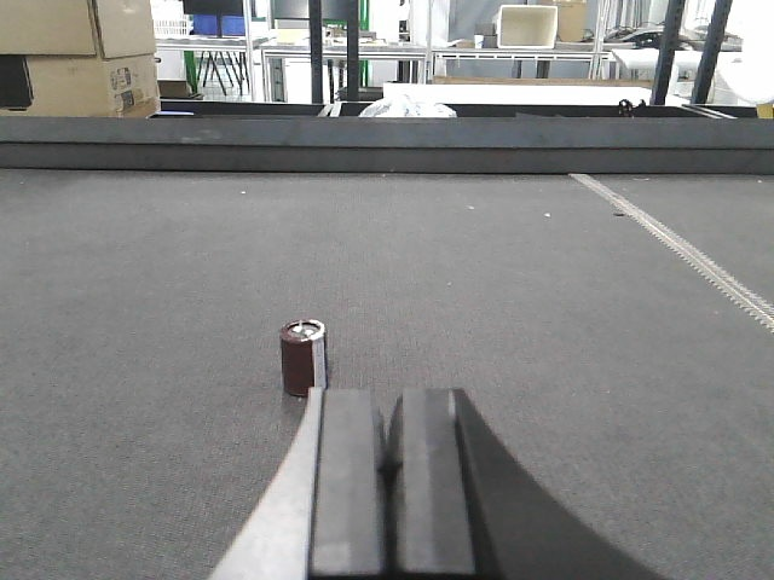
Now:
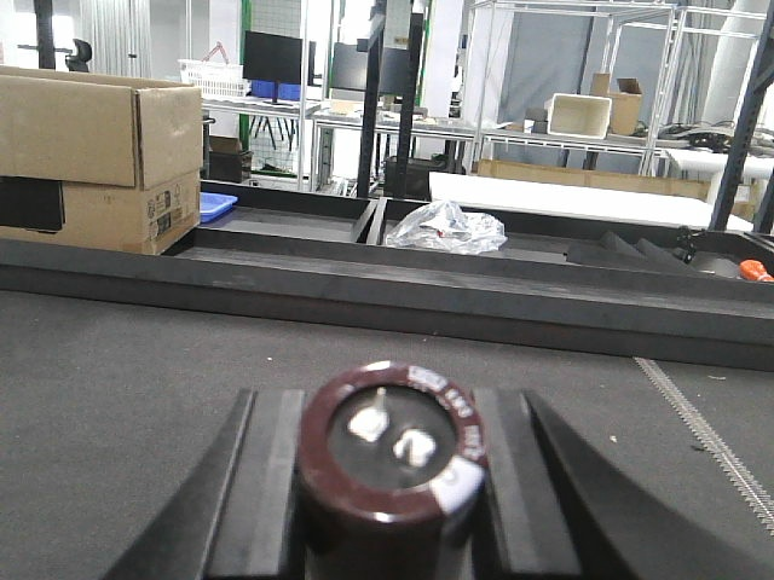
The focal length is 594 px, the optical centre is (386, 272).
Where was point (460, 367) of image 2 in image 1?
[415, 188]
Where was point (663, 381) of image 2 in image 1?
[593, 183]
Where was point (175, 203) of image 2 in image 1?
[136, 83]
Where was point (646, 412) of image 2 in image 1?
[577, 200]
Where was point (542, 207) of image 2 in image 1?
[492, 100]
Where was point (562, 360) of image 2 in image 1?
[506, 178]
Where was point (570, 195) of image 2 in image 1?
[519, 90]
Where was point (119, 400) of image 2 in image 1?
[112, 220]
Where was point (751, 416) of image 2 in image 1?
[668, 197]
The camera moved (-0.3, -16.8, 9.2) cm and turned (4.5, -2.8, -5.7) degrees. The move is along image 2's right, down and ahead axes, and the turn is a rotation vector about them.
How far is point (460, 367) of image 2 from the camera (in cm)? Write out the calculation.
In image 1: (415, 188)
Lens distortion: small
With the camera's turn undone = (415, 188) rotated by (-4.5, 2.8, 5.7) degrees = (450, 240)
Disparity in y = 240 - 367 = -127 px
Pixels from centre = 240 - 272 = -32 px
Depth = (focal length * move down - pixels from centre * move ahead) / disparity = (594 * (-16.8) - (-32) * 9.2) / (-127) = (-9979.2 - (-294.4)) / (-127) = -9684.8 / (-127) = 76.3 cm
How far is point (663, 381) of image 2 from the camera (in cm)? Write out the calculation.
In image 1: (593, 183)
Lens distortion: small
With the camera's turn undone = (593, 183) rotated by (-4.5, 2.8, 5.7) degrees = (630, 252)
Disparity in y = 252 - 381 = -129 px
Pixels from centre = 252 - 272 = -20 px
Depth = (focal length * move down - pixels from centre * move ahead) / disparity = (594 * (-16.8) - (-20) * 9.2) / (-129) = (-9979.2 - (-184)) / (-129) = -9795.2 / (-129) = 75.9 cm
